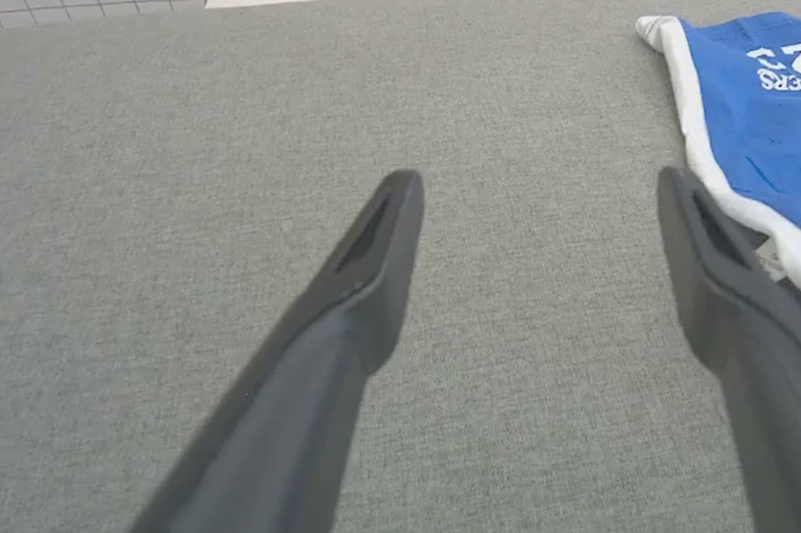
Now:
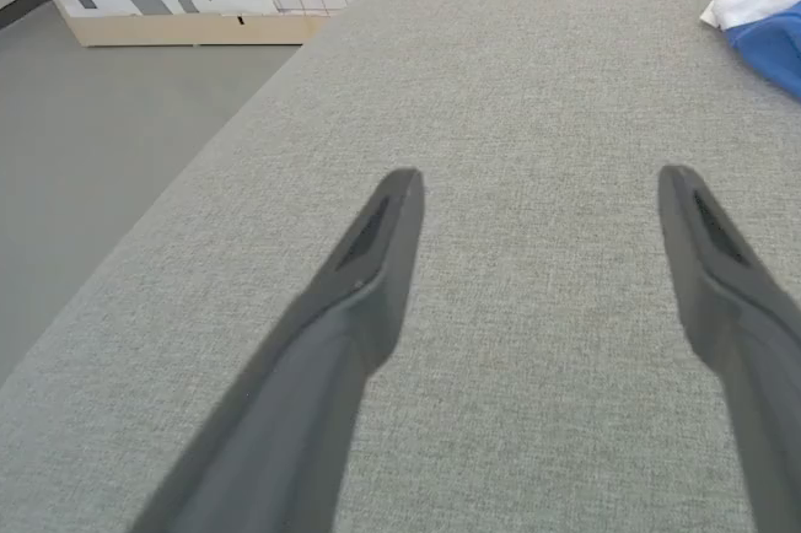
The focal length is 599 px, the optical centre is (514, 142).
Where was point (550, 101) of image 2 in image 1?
[63, 236]
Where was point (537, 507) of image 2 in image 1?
out of view
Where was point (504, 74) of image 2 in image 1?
[11, 199]
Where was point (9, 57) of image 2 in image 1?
out of view
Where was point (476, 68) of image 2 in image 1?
out of view
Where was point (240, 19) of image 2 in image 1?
out of view
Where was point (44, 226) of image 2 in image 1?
out of view
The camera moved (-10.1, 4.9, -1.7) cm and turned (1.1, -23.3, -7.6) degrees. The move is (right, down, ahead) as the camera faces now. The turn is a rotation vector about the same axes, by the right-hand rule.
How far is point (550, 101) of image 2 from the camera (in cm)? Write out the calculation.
In image 1: (63, 236)
Lens distortion: too large to triangulate
Estimated depth ~ 32.1 cm
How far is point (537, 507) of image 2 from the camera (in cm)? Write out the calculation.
In image 1: out of view, so can't triangulate
Estimated depth ~ 17.9 cm
